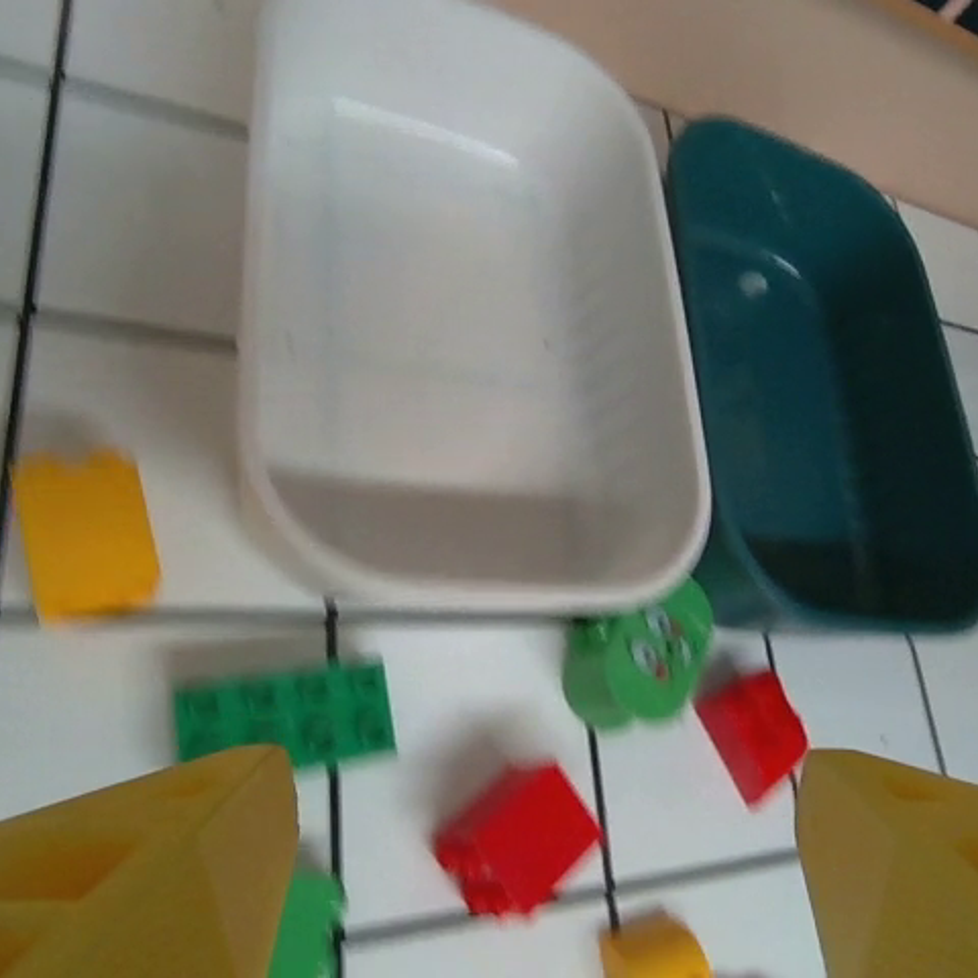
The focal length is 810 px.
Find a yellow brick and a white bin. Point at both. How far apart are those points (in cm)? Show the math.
Yellow brick: pixel (653, 946), depth ≈ 27.8 cm
White bin: pixel (471, 426), depth ≈ 32.8 cm
Offset in the image plane ≈ 19.6 cm
Depth offset = 32.8 - 27.8 = 5.0 cm
Distance = √(offset in the image plane² + depth offset²) = √(19.6² + 5.0²) = 20.2 cm
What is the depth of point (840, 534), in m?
0.409
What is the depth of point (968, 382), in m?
0.526
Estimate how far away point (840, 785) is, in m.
0.083
